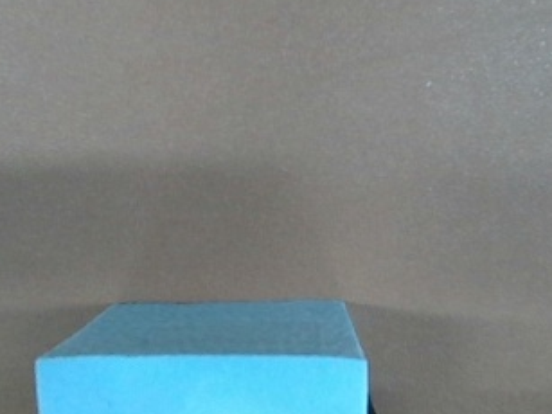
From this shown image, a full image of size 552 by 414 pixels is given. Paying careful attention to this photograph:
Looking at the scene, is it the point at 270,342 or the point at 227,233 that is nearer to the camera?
the point at 270,342

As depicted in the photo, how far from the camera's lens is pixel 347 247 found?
0.18m

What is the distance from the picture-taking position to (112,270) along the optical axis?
18.1 centimetres

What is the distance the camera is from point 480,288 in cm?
17.8

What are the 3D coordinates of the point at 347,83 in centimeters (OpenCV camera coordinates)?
(1.8, -3.1, 17.4)

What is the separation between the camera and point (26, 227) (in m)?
0.18

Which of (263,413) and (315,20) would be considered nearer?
(263,413)

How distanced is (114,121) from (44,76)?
0.02 metres

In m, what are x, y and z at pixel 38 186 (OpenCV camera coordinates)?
(-0.062, -0.006, 0.180)

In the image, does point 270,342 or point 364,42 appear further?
point 364,42

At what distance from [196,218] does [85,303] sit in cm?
3.7

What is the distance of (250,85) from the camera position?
0.17m

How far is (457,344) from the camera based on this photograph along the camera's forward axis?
18.0cm

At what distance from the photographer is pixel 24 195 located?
0.18 meters

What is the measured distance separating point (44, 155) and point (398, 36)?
0.313 feet

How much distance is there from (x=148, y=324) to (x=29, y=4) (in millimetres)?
88

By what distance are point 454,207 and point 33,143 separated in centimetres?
10.9

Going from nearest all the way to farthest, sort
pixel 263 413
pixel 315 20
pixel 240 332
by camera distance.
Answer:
pixel 263 413 → pixel 240 332 → pixel 315 20

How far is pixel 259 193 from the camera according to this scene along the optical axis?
17.8 cm

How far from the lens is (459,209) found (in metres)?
0.18

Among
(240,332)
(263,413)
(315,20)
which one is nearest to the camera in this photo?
(263,413)

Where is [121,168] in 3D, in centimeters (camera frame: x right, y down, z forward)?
(-4.0, -1.0, 17.8)

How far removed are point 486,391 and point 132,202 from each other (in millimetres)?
103
